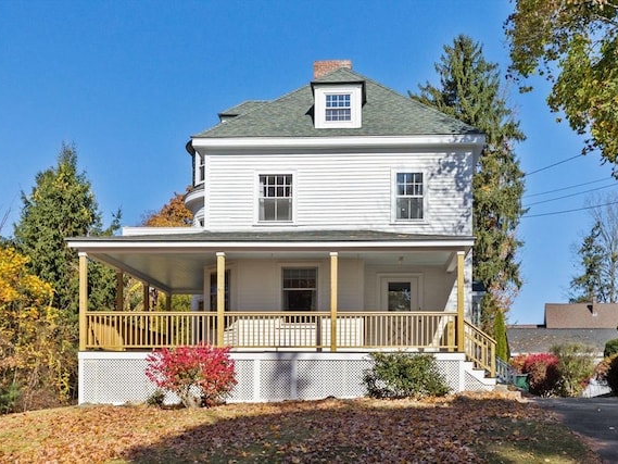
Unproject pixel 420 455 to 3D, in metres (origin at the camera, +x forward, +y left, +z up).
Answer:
(10.57, -1.55, -3.10)

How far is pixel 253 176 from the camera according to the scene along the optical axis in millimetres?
20762

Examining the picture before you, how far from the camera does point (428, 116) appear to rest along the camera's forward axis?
70.4ft

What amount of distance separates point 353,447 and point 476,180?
1019 inches

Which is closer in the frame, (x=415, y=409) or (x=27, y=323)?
(x=415, y=409)

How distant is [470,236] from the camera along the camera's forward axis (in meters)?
17.8

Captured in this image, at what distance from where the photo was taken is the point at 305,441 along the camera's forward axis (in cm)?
1163

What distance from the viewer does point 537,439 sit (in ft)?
37.0

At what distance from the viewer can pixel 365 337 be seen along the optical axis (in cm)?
1871

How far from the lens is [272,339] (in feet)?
63.9

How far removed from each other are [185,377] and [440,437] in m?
6.08

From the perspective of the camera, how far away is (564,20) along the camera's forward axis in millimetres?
20540

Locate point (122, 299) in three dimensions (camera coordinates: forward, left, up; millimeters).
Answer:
(20822, 5078, -1830)

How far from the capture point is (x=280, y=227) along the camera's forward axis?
807 inches

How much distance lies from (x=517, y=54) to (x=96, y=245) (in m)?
12.8

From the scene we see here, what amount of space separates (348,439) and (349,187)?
32.7 feet

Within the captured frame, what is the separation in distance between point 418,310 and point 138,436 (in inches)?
369

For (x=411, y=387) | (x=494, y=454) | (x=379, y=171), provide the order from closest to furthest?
1. (x=494, y=454)
2. (x=411, y=387)
3. (x=379, y=171)

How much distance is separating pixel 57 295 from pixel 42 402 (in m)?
4.33

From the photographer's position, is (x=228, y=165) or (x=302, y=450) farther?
(x=228, y=165)

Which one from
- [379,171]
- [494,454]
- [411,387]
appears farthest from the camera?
[379,171]

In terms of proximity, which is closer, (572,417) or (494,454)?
(494,454)

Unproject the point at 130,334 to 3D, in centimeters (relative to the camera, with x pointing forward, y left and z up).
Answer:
(1850, 430, -247)
